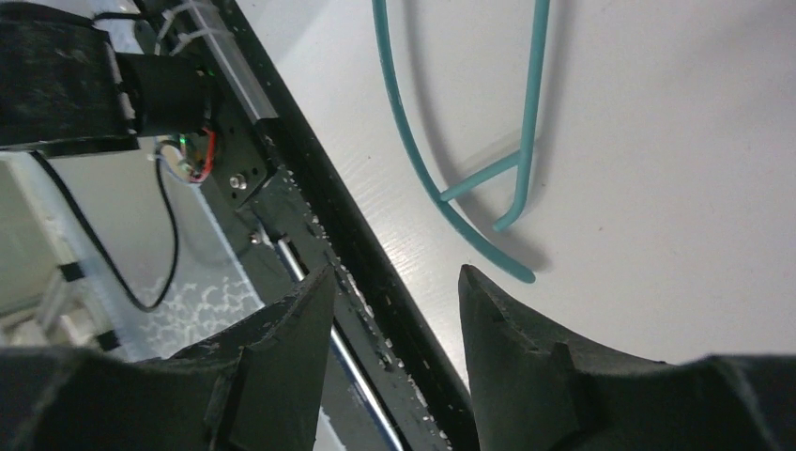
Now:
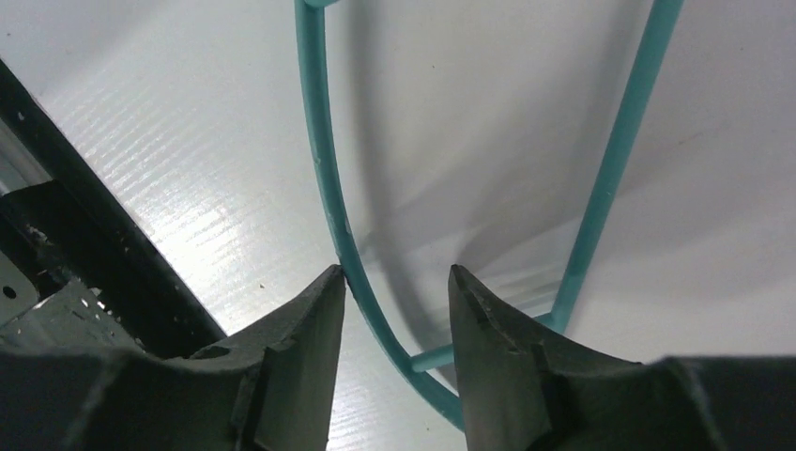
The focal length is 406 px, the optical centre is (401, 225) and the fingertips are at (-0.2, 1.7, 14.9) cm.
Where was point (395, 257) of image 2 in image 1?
[435, 130]
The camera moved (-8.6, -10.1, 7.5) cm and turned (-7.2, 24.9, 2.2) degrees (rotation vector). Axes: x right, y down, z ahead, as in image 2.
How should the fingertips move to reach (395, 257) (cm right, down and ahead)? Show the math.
Match in image 1: (435, 130)
Lens distortion: small
With the camera's turn undone = (435, 130) rotated by (7.2, -24.9, -2.2) degrees = (244, 68)
Parallax in y = 68 - 257 = -189 px
Pixels from centre = 68 - 225 = -157 px
Depth = (focal length * move down - pixels from centre * move ahead) / parallax = (406 * (-10.1) - (-157) * 7.5) / (-189) = (-4100.6 - (-1177.5)) / (-189) = -2923.1 / (-189) = 15.5 cm
Right of the camera = (x - centre x) * depth / focal length = (395 - 401) * 15.5 / 406 = -0.2 cm
Down from the camera = (y - centre y) * depth / focal length = (257 - 225) * 15.5 / 406 = 1.2 cm
Offset = (right, down, depth) - fingertips = (-0.2, 1.2, 15.5) - (-0.2, 1.7, 14.9) = (0.0, -0.5, 0.6) cm
If I closed now, would that point be between the fingertips? maybe
